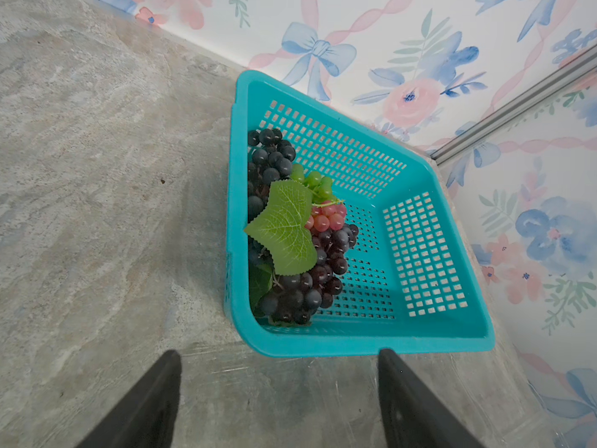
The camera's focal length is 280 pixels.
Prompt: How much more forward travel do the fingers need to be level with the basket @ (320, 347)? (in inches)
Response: Approx. 2.9 in.

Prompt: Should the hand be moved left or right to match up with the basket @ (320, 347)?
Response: Right.

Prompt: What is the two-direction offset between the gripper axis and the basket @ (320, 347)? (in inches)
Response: Right: 1.1 in and down: 3.6 in.

